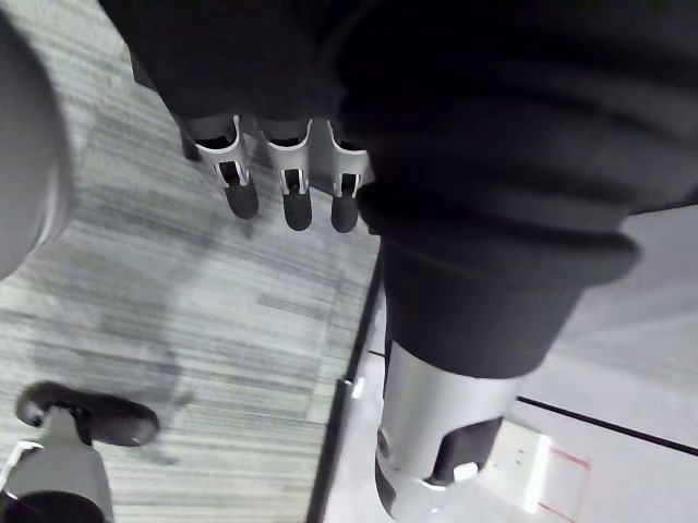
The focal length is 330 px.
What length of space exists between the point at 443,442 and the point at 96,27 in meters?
0.74

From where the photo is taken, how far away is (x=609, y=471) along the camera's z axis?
32.3 cm

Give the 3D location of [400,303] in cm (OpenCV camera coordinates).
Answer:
(0.9, 0.7, 7.4)

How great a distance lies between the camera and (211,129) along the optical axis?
0.362ft

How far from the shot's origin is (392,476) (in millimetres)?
95

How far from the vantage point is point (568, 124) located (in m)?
0.05

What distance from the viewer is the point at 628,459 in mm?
312

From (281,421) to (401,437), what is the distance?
611mm

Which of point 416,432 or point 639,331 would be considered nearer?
point 416,432

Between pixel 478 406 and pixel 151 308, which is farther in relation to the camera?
pixel 151 308

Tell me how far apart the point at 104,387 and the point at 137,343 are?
0.256 ft

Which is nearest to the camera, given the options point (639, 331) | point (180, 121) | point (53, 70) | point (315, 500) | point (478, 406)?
point (478, 406)

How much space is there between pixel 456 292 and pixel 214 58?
7.3 cm

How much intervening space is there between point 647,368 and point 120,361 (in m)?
0.69

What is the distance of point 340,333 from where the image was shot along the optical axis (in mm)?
680

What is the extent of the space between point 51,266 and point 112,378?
190mm

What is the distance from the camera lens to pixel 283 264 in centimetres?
62.8

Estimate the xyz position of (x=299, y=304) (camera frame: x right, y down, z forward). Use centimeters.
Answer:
(-11.8, 6.6, 64.2)

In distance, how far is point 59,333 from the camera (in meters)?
0.48

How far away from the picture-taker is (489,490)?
428 millimetres

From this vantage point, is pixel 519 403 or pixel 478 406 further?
pixel 519 403

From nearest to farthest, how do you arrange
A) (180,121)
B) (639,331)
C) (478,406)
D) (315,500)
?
1. (478,406)
2. (180,121)
3. (639,331)
4. (315,500)

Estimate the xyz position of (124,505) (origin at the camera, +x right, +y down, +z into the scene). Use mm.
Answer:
(-375, 374, 520)
